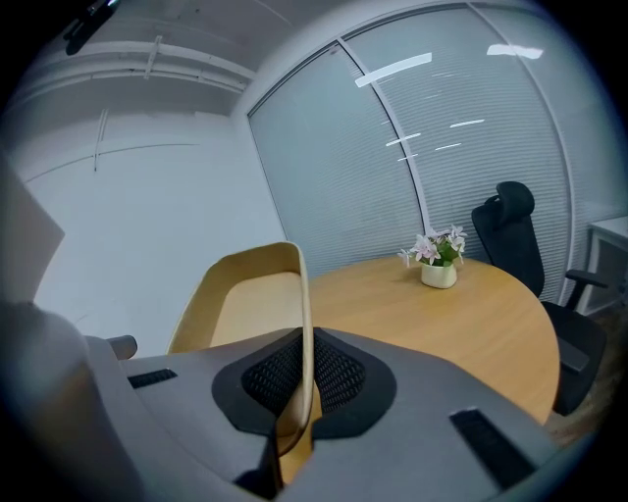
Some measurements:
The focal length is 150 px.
- Guess how far point column 348, row 239 is from the lens. Tell me briefly.
- Estimated at 98.9 centimeters.
- Point to the flowers.
- column 439, row 263
- How far from the camera would you say point column 399, row 331 is? Tell me briefly.
- Roughly 31.1 centimeters.
